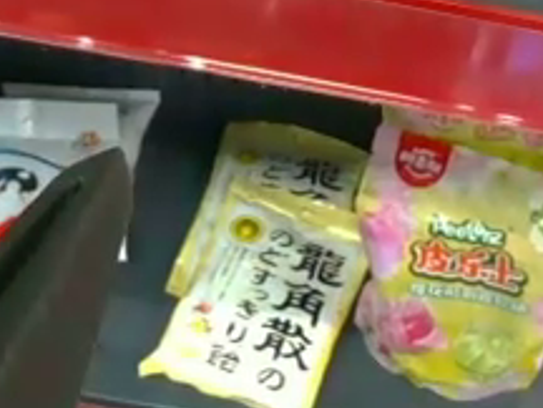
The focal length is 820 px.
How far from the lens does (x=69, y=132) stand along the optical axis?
0.708m

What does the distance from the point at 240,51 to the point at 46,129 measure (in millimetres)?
453

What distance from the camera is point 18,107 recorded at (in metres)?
0.714

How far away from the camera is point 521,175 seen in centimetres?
51.8

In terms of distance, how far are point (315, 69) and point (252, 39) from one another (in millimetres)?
24

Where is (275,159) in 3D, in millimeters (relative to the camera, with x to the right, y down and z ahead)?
(5, -39, 740)

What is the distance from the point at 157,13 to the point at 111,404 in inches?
15.96

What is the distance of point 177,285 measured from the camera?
0.674 m

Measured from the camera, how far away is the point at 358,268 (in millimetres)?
672

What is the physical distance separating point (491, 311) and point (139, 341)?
270 mm

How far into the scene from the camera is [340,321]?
0.645m

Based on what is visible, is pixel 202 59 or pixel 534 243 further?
pixel 534 243

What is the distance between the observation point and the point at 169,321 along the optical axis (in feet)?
2.168

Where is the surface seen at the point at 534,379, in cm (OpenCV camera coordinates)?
(21.3, 14.2, 64.7)

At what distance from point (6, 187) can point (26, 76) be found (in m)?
0.153

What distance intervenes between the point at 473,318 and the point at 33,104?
0.404 m

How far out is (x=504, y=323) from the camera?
562 mm

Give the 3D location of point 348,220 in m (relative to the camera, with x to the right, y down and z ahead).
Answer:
(0.066, 0.014, 0.696)

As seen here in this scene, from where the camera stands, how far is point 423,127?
1.754 feet
